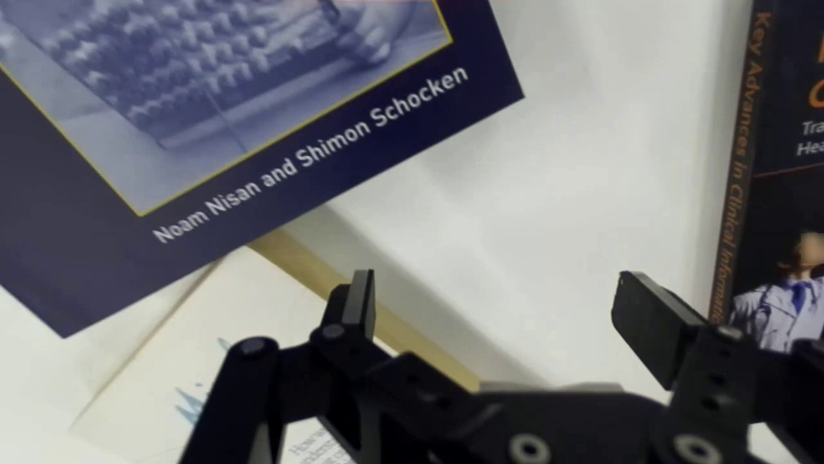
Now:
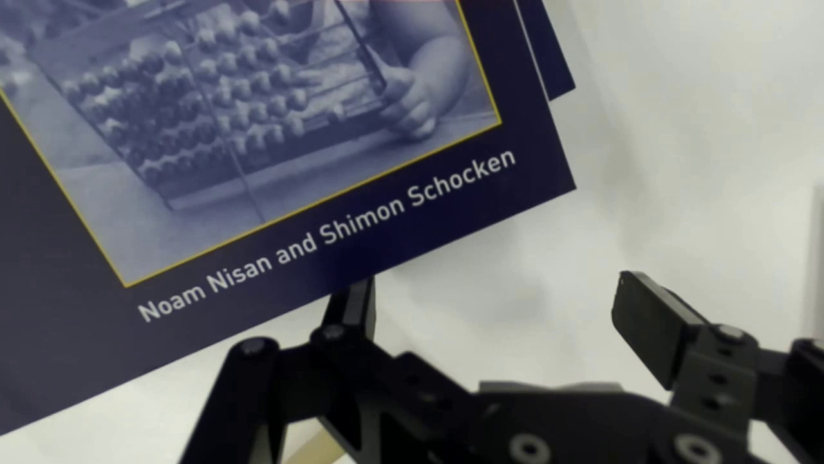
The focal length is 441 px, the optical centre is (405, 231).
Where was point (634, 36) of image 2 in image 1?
out of view
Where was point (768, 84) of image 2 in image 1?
out of view
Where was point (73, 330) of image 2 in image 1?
out of view
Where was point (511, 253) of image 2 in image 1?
hidden
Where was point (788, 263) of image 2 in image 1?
[679, 67]
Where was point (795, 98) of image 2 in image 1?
out of view
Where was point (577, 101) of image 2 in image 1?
out of view
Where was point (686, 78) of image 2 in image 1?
out of view
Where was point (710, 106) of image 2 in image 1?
out of view
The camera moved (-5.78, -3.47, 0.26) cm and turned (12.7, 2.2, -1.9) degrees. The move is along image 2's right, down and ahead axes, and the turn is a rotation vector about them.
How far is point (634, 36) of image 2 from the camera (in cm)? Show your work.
Same point in image 1: out of view, so can't triangulate
Depth by eye: about 16.0 cm
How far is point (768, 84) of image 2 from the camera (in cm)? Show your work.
Same point in image 1: out of view, so can't triangulate
Depth by eye: about 16.7 cm
